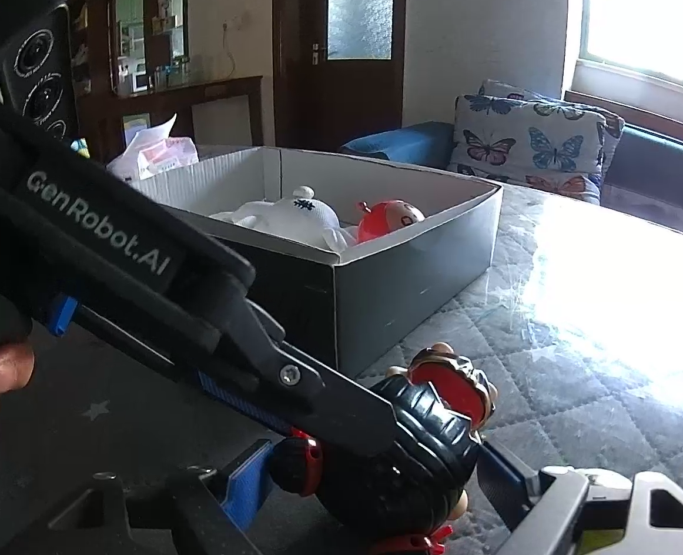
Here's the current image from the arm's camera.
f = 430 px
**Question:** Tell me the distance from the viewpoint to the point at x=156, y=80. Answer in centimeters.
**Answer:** approximately 256.2 cm

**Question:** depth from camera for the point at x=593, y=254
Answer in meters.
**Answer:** approximately 0.375 m

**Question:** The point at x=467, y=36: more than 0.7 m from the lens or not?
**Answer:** yes

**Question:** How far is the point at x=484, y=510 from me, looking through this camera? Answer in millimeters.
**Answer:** approximately 154 mm

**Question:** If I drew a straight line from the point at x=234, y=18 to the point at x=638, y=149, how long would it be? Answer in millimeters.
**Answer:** approximately 2421 mm

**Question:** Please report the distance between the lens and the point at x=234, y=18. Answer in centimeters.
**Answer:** approximately 242.7 cm

